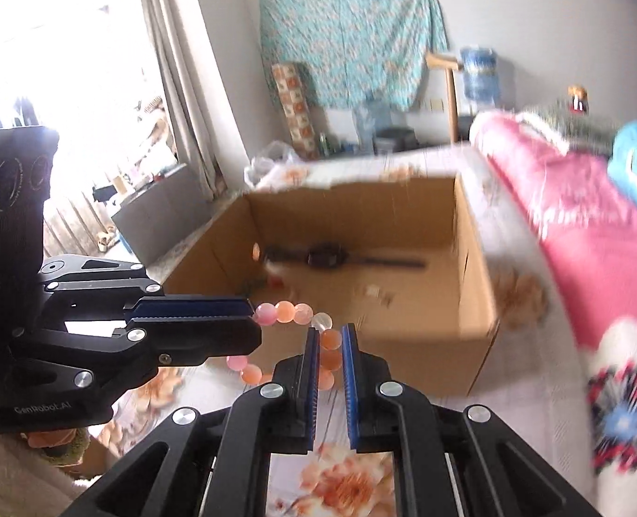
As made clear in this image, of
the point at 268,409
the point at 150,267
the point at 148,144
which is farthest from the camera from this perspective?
the point at 148,144

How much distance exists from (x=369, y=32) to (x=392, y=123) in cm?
72.2

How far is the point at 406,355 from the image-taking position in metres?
0.196

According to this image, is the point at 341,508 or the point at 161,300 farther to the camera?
the point at 341,508

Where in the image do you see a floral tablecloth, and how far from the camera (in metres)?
(346, 484), 0.186 metres

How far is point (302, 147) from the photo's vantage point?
80.99 inches

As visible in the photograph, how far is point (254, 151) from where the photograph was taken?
6.223 ft

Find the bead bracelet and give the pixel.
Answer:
[285,312]

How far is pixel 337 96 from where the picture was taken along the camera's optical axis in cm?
191.0

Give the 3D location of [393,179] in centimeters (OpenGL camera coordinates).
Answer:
(9.5, 10.3, -35.0)

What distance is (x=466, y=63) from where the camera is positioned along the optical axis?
1322 millimetres

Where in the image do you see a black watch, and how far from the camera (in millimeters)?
(327, 257), 407 millimeters

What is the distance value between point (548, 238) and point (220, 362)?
0.475 m

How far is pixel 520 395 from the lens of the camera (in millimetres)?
185

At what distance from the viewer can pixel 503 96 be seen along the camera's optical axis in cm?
147.7

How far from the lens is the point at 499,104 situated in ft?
4.650

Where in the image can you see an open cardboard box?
[471, 247]

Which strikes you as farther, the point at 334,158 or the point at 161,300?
the point at 334,158

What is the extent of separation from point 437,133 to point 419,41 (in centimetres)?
71.9

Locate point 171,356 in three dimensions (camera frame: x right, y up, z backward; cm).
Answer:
(-6.1, -4.0, -10.2)

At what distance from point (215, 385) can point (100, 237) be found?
97.92 inches
